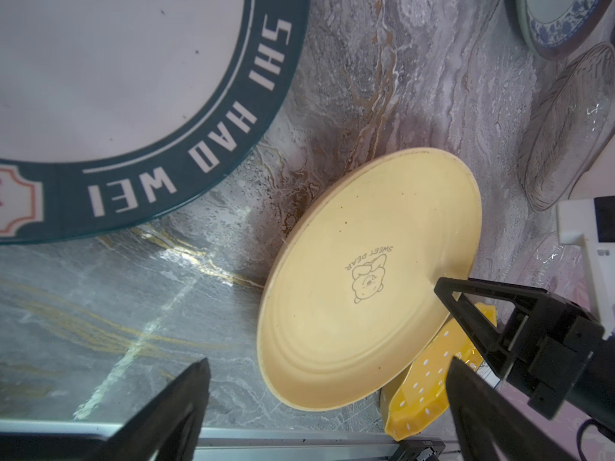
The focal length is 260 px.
Input: To get my fingers lined up with the white blue-rimmed plate at (121, 100), which way and how far do I move sideways? No need to be exact.
Output: 78 mm to the left.
Input: How far ahead of your fingertips is the white blue-rimmed plate at (121, 100), counting only the way the gripper faces? No need to be exact.
Output: 48 mm.
